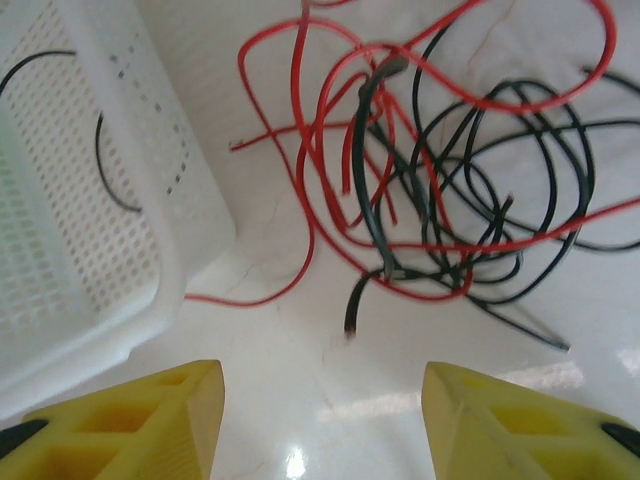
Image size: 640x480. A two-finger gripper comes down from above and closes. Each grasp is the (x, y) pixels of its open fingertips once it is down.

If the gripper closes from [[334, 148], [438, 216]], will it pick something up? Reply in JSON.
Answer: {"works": true}

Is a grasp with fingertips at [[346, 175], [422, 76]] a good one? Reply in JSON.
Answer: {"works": true}

